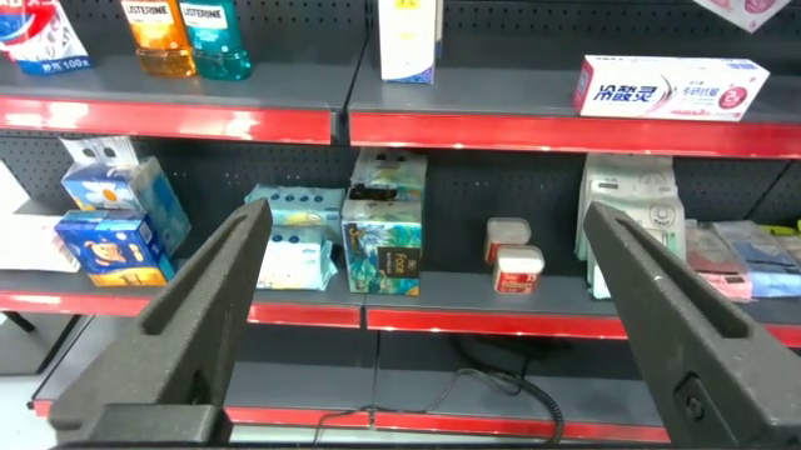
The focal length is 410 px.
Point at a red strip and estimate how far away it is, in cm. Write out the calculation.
Position in the image: (682, 138)
Edge pixels: (575, 152), (576, 118)
Apparent size = √((576 − 575)² + (152 − 118)²) = 34 px
True size ≈ 4.0 cm
Depth = focal length × true size / apparent size = 410 × 4.0 / 34 = 48.2 cm
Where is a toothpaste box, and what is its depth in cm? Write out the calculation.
Position in the image: (632, 86)
Edge pixels: (670, 118), (672, 58)
Apparent size = √((672 − 670)² + (118 − 58)²) = 60 px
True size ≈ 6.7 cm
Depth = focal length × true size / apparent size = 410 × 6.7 / 60 = 45.8 cm
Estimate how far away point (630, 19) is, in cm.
68.4
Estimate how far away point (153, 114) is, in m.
0.498
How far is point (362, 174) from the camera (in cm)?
75.5
